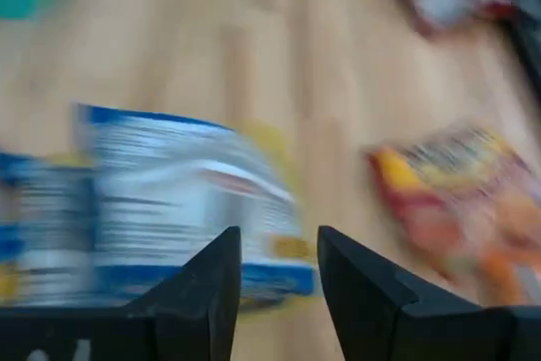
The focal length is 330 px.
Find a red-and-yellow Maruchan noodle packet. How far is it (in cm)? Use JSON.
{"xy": [456, 178], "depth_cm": 27.4}
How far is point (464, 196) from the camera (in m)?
0.264
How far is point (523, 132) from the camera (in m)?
0.324
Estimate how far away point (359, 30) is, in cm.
38.0
